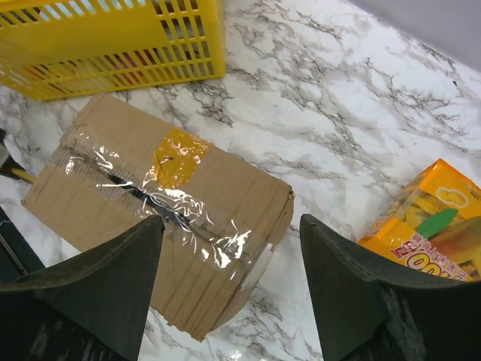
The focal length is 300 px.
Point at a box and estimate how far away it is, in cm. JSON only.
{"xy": [122, 167], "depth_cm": 30.1}
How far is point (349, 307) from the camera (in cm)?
8.3
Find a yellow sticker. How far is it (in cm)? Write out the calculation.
Position in the image: (177, 157)
Endpoints: (160, 185), (191, 134)
Apparent size = √((191 − 160)² + (185 − 134)²) = 60 px
Actual size ≈ 6.1 cm
Depth = focal length × actual size / apparent size = 300 × 6.1 / 60 = 30.5 cm
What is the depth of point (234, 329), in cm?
41.3
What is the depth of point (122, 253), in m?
0.10
